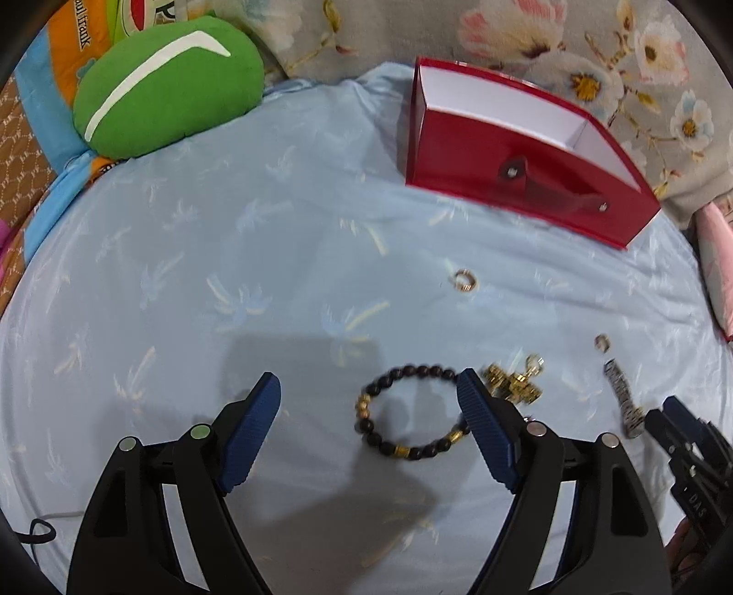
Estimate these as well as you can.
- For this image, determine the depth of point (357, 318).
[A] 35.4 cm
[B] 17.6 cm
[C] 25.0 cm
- [B]
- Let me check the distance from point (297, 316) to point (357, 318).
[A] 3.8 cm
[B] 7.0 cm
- [A]
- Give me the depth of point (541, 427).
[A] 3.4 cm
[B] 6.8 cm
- [B]
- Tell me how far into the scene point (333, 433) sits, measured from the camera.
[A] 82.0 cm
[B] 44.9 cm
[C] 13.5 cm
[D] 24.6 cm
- [C]
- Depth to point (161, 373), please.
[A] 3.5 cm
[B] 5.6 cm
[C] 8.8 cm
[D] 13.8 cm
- [D]
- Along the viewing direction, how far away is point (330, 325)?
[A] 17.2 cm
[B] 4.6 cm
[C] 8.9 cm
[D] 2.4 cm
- [A]
